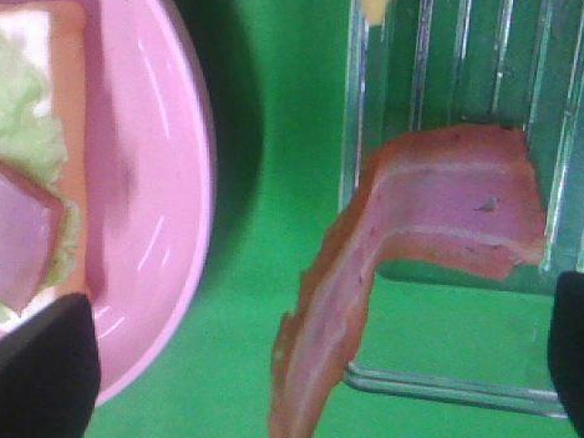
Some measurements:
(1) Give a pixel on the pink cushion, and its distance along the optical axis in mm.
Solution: not in this picture
(2) How far off is point 107,81 from whoever took this picture? Measure in mm. Just the number.
Solution: 195
(3) I'd like the distance from the camera to point 375,39. Measure in mm. Just the number.
Solution: 180
